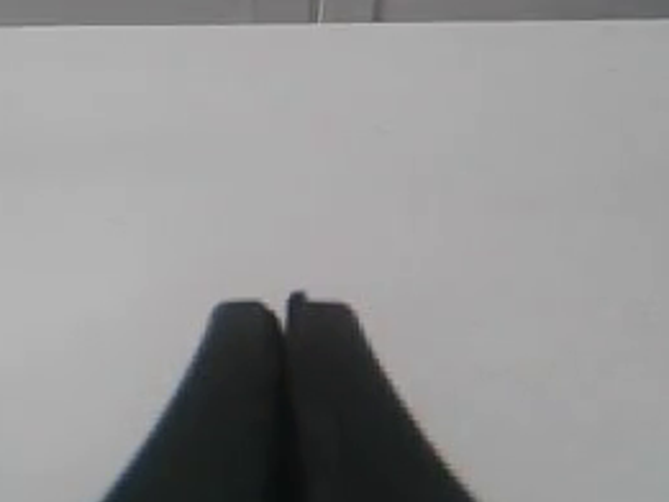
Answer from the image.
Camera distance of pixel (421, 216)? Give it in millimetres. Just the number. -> 576
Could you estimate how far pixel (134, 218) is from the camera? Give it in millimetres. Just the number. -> 550
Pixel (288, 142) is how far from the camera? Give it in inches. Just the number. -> 24.8
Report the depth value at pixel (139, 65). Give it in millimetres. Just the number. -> 698
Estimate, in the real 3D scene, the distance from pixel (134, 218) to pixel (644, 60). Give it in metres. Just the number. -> 0.362
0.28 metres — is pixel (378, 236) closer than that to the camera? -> No.
